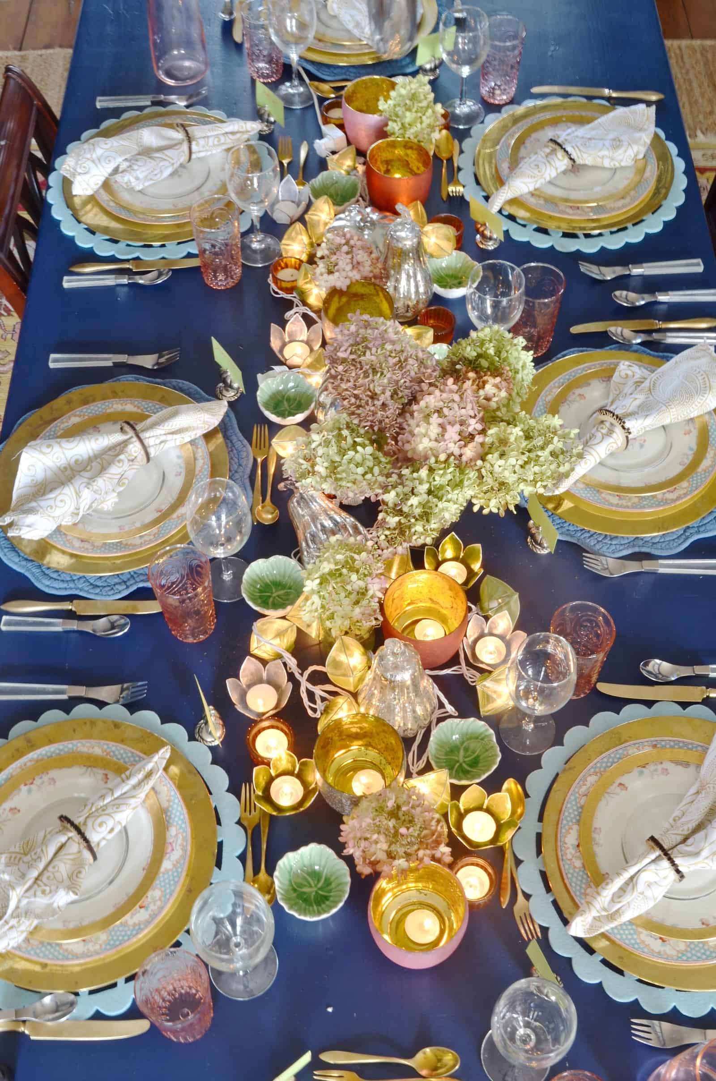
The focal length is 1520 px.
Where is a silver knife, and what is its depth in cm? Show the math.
Pixel: (602, 92)
Endpoints: (531, 89), (663, 96)
Apparent span = sqrt((663 - 531)^2 + (96 - 89)^2) = 132 px
Physical span: about 23.5 cm
Distance from the camera = focal length * physical span / apparent span = 1520 * 23.5 / 132 = 270.6 cm
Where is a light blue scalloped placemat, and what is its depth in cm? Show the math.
Pixel: (555, 234)
Endpoints: (460, 169), (670, 221)
Apparent span = sqrt((670 - 460)^2 + (221 - 169)^2) = 216 px
Physical span: about 35.8 cm
Distance from the camera = focal length * physical span / apparent span = 1520 * 35.8 / 216 = 251.9 cm
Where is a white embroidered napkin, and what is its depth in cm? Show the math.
Pixel: (148, 152)
Endpoints: (64, 174), (258, 126)
Apparent span = sqrt((258 - 64)^2 + (174 - 126)^2) = 200 px
Physical span: about 33.6 cm
Distance from the camera = focal length * physical span / apparent span = 1520 * 33.6 / 200 = 255.4 cm
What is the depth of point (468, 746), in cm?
201.4
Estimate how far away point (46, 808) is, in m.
1.977
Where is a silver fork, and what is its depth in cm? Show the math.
Pixel: (113, 359)
Endpoints: (50, 360), (179, 358)
Apparent span = sqrt((179 - 50)^2 + (360 - 358)^2) = 129 px
Physical span: about 20.2 cm
Distance from the camera = focal length * physical span / apparent span = 1520 * 20.2 / 129 = 238.0 cm
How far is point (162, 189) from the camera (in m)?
2.556
